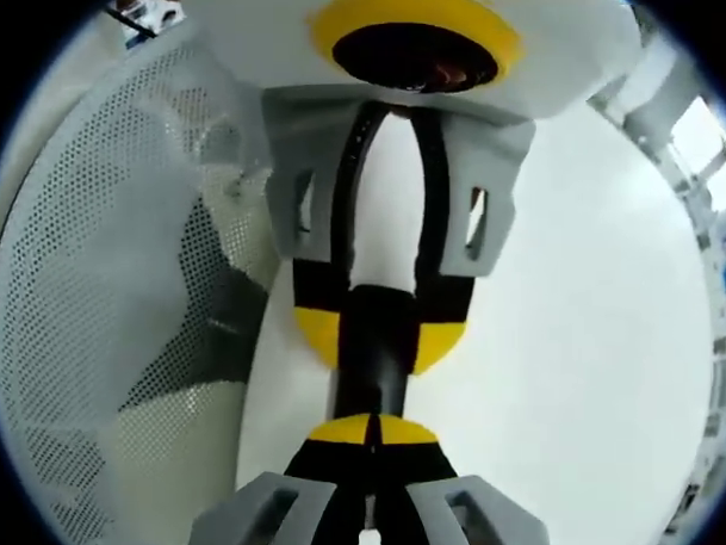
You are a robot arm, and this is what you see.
* **3D distance between the point at x=531, y=160 and the point at x=334, y=117:** 26.5 cm
* **distance from camera to the point at x=531, y=160:** 22.4 cm
* **d(the point at x=358, y=112, the point at x=458, y=329):** 10.0 cm
* **deeper of the point at x=334, y=117 and the point at x=408, y=156:** the point at x=408, y=156
* **depth of the point at x=316, y=384:** 14.6 cm
